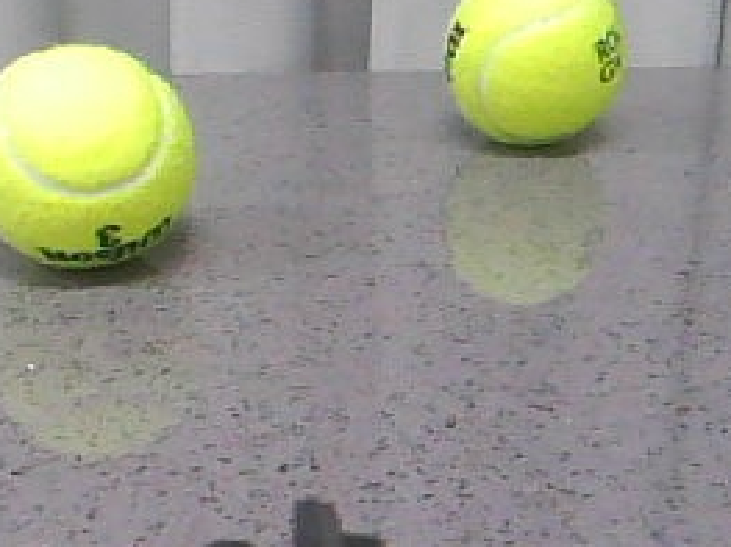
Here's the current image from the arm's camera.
Q1. How far does the spot at column 296, row 540 lie from the point of view of this shot? Tell me briefly.
A1. 11.9cm from the camera.

Q2. What's the range from the camera to the spot at column 590, row 362? Tell me briefly.
A2. Looks like 35.4cm.

Q3. What's the range from the camera to the spot at column 587, row 331? Tell me briefly.
A3. Roughly 37.1cm.

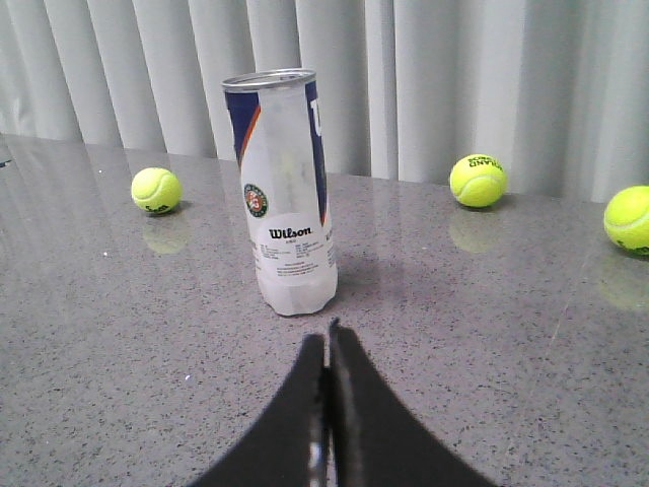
Q4. How far does the spot at column 549, row 151 lie from the point of view of this shot? Tell me briefly.
A4. 65.2cm from the camera.

Q5. What's the range from the camera to the spot at column 160, row 61? Tell me briefly.
A5. Looks like 95.1cm.

Q6. What's the range from the camera to the spot at column 517, row 253? Tell me briefly.
A6. Roughly 52.6cm.

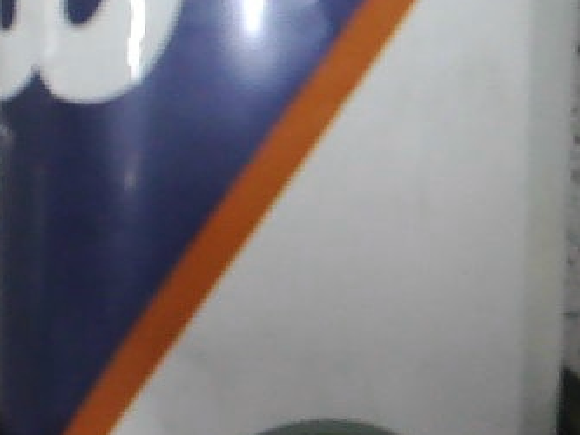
Q7. How far does the spot at column 298, row 366 lie from the point of view of this shot? Tell me briefly.
A7. 6.8cm from the camera.

Q8. What's the range from the camera to the spot at column 242, row 232? Tell me briefly.
A8. Looks like 6.7cm.

Q9. What's the range from the camera to the spot at column 509, row 234? Tell me briefly.
A9. Roughly 7.2cm.

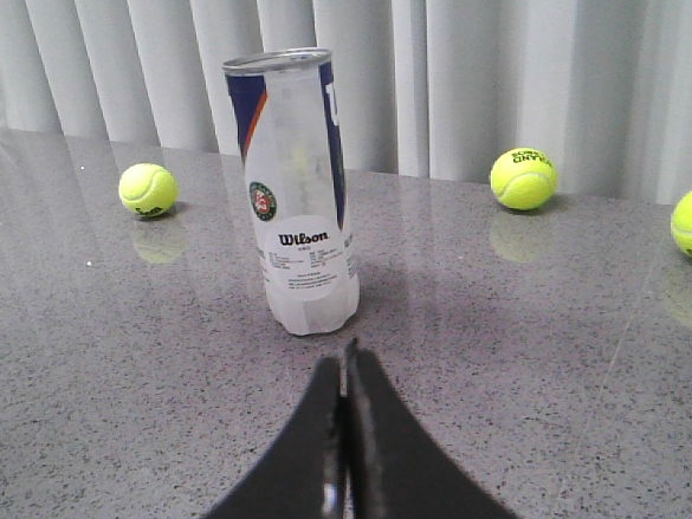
Q10. How far does the spot at column 369, row 439 lie from the point of view of this shot? Tell me briefly.
A10. 8.3cm from the camera.

Q11. What's the range from the camera to the spot at column 622, row 209? Tell me briefly.
A11. Looks like 62.3cm.

Q12. What's the range from the camera to the spot at column 310, row 86? Tell me briefly.
A12. Roughly 36.2cm.

